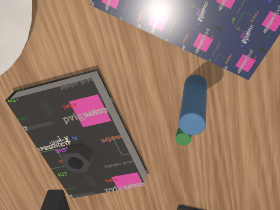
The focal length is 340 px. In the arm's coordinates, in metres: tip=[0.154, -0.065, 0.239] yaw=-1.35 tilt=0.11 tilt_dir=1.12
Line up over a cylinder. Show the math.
Cylinder: at (193, 105)
Spot straight below the gripper: (200, 11)
Offset right in the image ≈ -0.003 m
Offset up in the image ≈ -0.078 m
Image right, in the arm's axes = (cos(yaw), sin(yaw)) = (cos(-1.35), sin(-1.35)) = (0.219, -0.976)
Image up, in the arm's axes = (-sin(yaw), cos(yaw)) = (0.976, 0.219)
Move = offset right * image right + offset up * image up = -0.003 * (0.219, -0.976) + (-0.078) * (0.976, 0.219) = (-0.077, -0.014) m
Goal = tip + move = (0.154, -0.065) + (-0.077, -0.014) = (0.077, -0.079) m
Distance to move = sqrt((-0.077)^2 + (-0.014)^2) = 0.078 m
Lined up before moving (within 0.02 m)? 0.078 >= 0.02, so no
